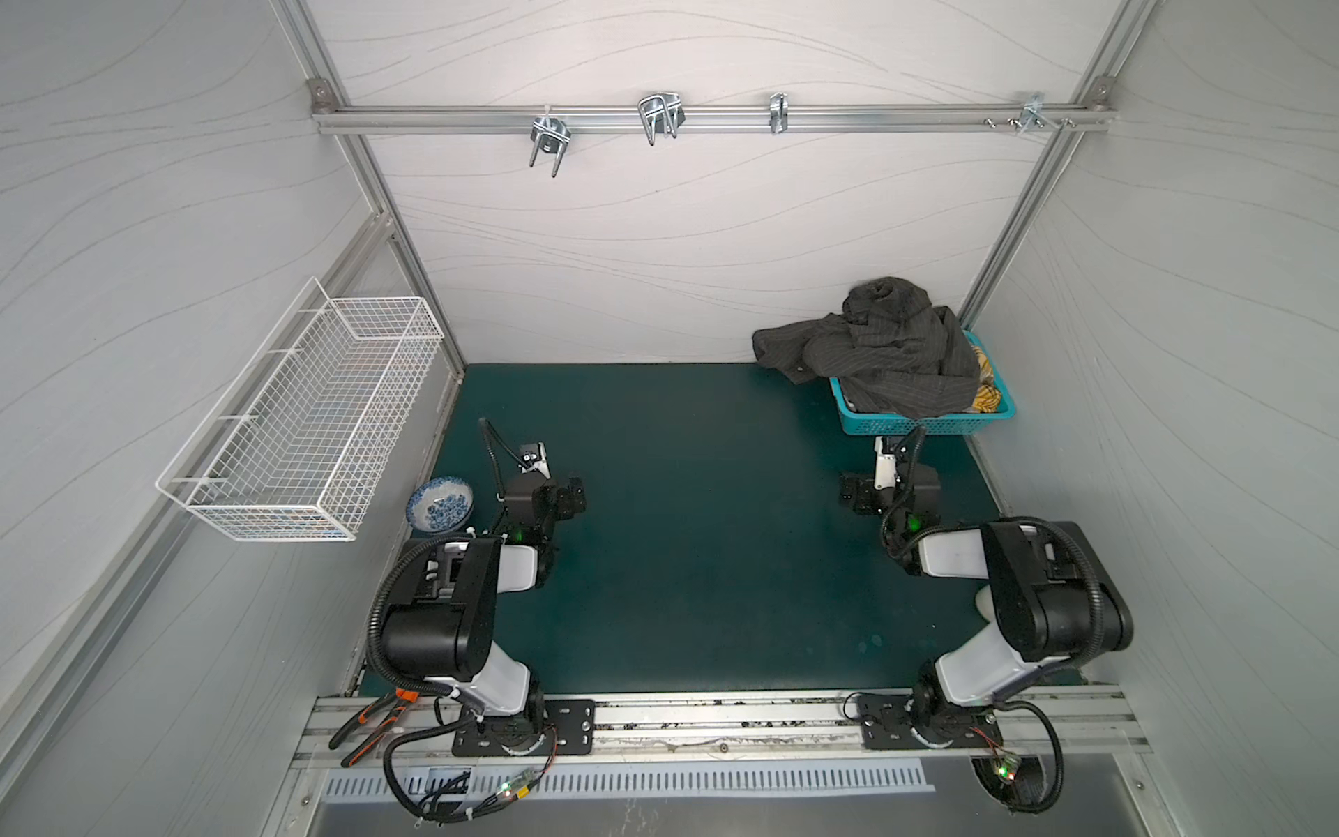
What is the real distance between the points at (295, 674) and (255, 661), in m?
0.086
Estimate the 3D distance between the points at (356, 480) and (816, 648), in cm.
71.1
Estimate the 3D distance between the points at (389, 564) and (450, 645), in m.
0.637
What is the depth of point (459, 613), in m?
0.464
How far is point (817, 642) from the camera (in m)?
0.837
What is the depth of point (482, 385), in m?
1.215
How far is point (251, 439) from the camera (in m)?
0.630
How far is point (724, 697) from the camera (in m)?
0.782
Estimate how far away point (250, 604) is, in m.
0.657
